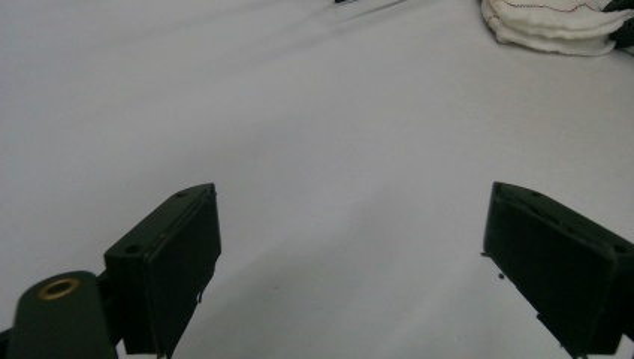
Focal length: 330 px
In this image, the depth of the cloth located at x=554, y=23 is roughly 24.8cm.
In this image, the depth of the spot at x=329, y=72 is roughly 21.1cm.
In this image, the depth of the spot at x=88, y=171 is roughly 14.9cm.
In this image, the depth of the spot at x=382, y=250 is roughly 14.1cm.
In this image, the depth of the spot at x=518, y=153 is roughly 18.5cm.
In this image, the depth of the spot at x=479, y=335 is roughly 12.4cm.
